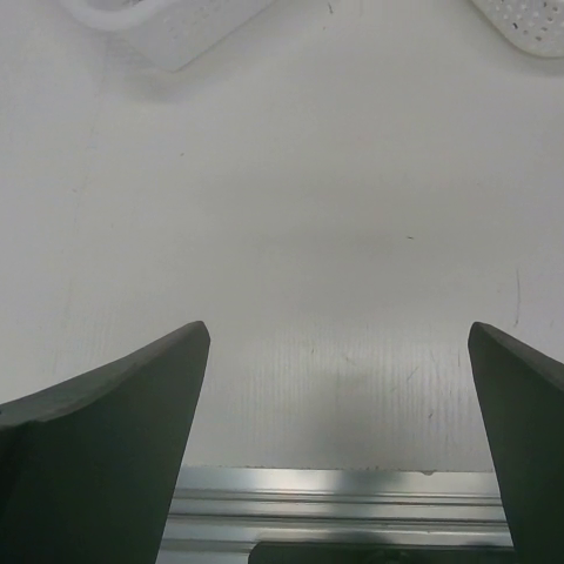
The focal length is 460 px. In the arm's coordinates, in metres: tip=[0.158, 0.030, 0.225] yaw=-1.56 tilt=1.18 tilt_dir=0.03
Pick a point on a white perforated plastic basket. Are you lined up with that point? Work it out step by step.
White perforated plastic basket: pixel (169, 29)
Spot straight below the gripper: (349, 384)
Error right in the image ≈ -0.139 m
Error up in the image ≈ 0.268 m
Image right, in the arm's axes = (cos(yaw), sin(yaw)) = (cos(-1.56), sin(-1.56)) = (0.011, -1.000)
Image up, in the arm's axes = (-sin(yaw), cos(yaw)) = (1.000, 0.011)
Move = error right × image right + error up × image up = -0.139 × (0.011, -1.000) + 0.268 × (1.000, 0.011) = (0.266, 0.142) m
Target = tip + move = (0.158, 0.030) + (0.266, 0.142) = (0.424, 0.172) m
Distance to move = √(0.266² + 0.142²) = 0.302 m
Lined up (within 0.02 m)? 0.302 ≥ 0.02, so no
